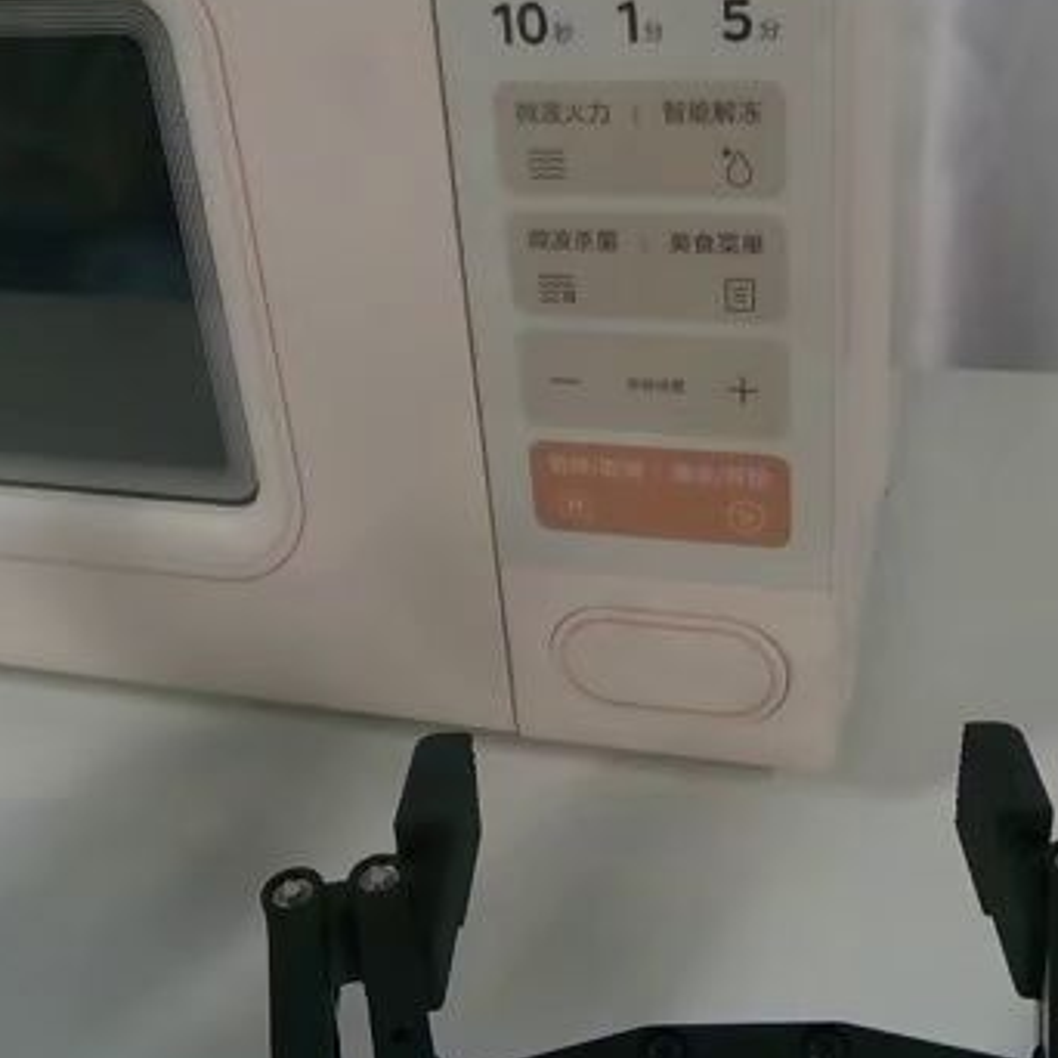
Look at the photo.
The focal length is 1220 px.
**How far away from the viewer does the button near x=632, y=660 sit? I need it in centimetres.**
Approximately 29.1cm.

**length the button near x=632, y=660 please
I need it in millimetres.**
Looks like 56mm.

